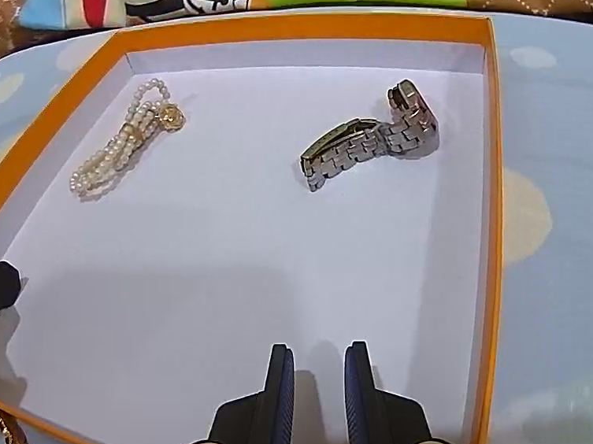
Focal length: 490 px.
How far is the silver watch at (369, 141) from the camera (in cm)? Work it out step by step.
Physical span: about 5.7 cm
Opposite edges: (307, 183), (426, 104)
Apparent span = sqrt((426 - 307)^2 + (183 - 104)^2) = 143 px
Depth = focal length * physical span / apparent span = 490 * 5.7 / 143 = 19.5 cm
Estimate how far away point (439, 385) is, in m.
0.13
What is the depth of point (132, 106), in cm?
23.6
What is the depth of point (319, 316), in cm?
15.2
